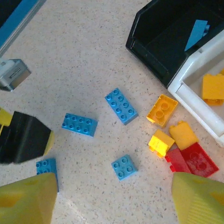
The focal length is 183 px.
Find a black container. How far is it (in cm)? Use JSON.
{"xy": [166, 37], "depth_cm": 35.8}
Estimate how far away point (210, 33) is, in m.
0.252
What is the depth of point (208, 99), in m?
0.284
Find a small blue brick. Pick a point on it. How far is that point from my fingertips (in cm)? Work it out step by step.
Where the fingertips would meet: pixel (113, 181), depth ≈ 9.3 cm
Small blue brick: pixel (124, 167), depth ≈ 29.7 cm
Forward = object depth − fingertip depth = 29.7 − 9.3 = 20.4 cm
Right of the fingertips ≈ 2.0 cm
Down from the fingertips ≈ 5.2 cm
Straight-line distance = √(forward² + right² + down²) = √(20.4² + 2.0² + 5.2²) = 21.1 cm
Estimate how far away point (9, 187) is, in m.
0.073
